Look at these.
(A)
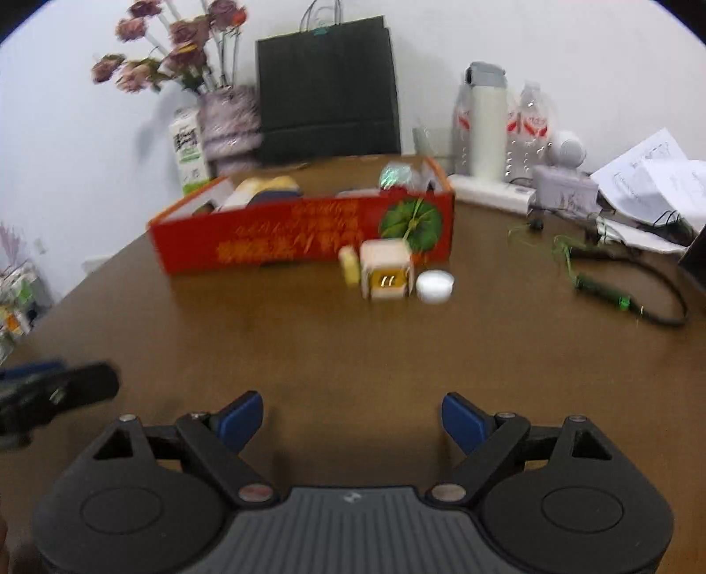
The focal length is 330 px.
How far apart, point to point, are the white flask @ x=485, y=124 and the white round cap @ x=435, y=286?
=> Approx. 367 millimeters.
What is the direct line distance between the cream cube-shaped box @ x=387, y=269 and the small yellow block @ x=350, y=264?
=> Approx. 41 millimeters.
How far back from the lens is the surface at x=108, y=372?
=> Approx. 125 millimeters.
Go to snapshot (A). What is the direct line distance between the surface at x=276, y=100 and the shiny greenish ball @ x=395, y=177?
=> Approx. 300 millimeters.
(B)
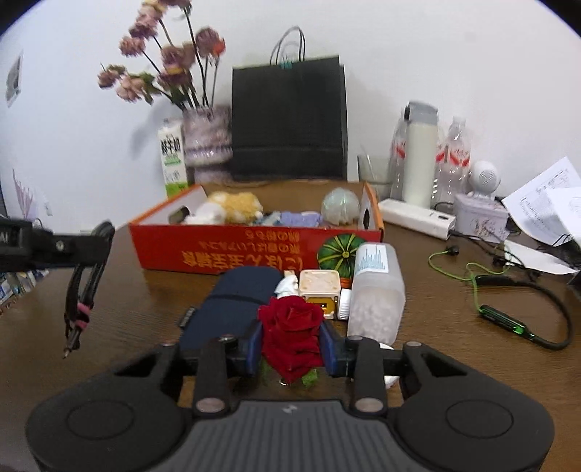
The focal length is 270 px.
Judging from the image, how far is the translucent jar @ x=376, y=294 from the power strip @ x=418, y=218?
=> Approx. 295 millimeters.
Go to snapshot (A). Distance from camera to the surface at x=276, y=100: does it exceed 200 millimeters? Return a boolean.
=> True
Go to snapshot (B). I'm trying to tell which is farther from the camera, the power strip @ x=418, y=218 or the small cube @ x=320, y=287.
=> The power strip.
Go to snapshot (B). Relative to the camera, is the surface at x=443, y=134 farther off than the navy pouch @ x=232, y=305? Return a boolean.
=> True
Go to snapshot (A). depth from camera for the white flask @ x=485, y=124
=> Approx. 433 millimeters.
